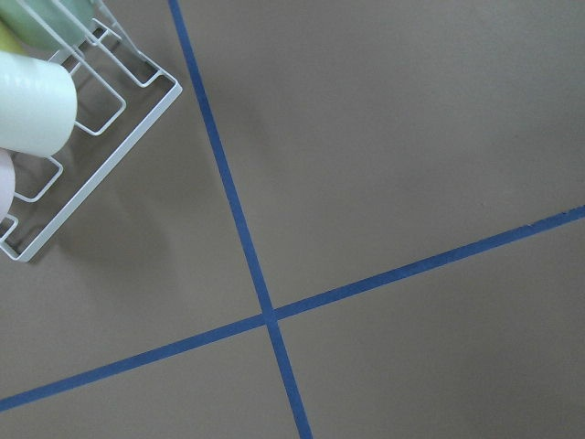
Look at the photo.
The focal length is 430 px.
Taking depth into account, the spot at pixel (x=334, y=378) and the spot at pixel (x=199, y=236) are 17.1 cm apart.
Looking through the camera, the spot at pixel (x=352, y=288) is about 36.6 cm away.
The direct distance between the spot at pixel (x=352, y=288) and the spot at pixel (x=195, y=330) works out to 14.2 cm.
Judging by eye, the spot at pixel (x=27, y=170) is 41.7 cm from the camera.
The camera's distance to the spot at pixel (x=199, y=236) comes out to 39.0 cm.
